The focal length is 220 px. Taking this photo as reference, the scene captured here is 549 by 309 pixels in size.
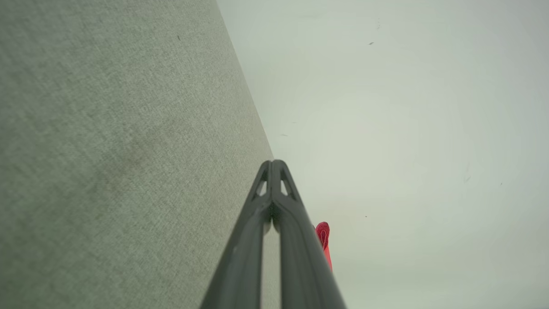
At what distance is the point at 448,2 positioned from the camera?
1.229 feet

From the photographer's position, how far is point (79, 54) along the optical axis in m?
0.105

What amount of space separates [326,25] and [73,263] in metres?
0.487

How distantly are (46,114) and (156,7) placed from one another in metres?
0.132

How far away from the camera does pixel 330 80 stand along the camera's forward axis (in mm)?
456

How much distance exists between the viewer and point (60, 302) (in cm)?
8.5

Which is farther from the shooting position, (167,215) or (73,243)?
(167,215)

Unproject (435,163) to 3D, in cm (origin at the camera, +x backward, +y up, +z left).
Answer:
(-49.0, -2.1, -36.1)

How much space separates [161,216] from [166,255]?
28 millimetres

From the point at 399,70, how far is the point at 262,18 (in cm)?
28.6

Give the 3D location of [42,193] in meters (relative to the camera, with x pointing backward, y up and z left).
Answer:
(-0.084, -0.017, 0.098)

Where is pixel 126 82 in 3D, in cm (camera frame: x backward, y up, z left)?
(-13.3, 4.5, 9.2)

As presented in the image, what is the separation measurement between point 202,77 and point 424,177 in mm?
522

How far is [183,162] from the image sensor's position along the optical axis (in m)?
0.181

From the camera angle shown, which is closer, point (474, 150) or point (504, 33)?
point (504, 33)

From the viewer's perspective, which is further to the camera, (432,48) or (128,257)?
(432,48)

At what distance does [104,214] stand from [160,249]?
0.160 ft

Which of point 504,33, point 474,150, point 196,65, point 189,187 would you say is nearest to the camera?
point 189,187

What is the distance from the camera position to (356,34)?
16.74 inches

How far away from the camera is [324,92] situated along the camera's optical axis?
1.529ft

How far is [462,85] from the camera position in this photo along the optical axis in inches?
16.75

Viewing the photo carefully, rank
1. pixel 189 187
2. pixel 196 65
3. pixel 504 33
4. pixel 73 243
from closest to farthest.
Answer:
pixel 73 243 < pixel 189 187 < pixel 196 65 < pixel 504 33

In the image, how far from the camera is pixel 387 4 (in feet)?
1.312
